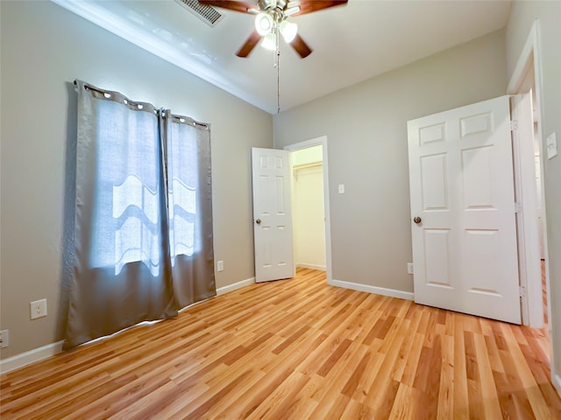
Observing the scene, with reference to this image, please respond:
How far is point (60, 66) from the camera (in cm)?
170

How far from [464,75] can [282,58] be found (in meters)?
1.79

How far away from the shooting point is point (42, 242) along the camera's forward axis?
1.61 meters

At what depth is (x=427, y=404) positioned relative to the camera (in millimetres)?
1132

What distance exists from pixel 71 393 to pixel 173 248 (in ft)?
4.01

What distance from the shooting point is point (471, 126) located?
2039mm

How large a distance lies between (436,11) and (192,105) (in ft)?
8.04

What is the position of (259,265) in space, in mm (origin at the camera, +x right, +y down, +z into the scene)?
(-310, 803, 3229)

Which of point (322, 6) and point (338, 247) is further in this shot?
point (338, 247)

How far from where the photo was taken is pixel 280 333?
1.85 meters

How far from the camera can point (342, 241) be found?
9.77 ft

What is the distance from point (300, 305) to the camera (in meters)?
2.39

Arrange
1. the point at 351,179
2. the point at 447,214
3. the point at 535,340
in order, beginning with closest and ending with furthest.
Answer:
1. the point at 535,340
2. the point at 447,214
3. the point at 351,179

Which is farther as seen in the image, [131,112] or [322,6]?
[131,112]

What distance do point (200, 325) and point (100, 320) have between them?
2.55 ft

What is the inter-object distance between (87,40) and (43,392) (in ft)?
8.25

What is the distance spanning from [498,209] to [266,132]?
2.93 m

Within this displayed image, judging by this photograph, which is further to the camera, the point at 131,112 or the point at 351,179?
the point at 351,179

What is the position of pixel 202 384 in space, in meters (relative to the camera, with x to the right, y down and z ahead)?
(-0.46, 1.04, 1.33)

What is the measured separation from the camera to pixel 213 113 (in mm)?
2805

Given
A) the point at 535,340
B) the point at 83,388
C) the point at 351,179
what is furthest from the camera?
the point at 351,179

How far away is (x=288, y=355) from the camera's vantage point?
1565mm

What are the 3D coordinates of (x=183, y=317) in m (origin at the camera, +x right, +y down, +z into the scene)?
(-0.96, 1.07, 2.22)
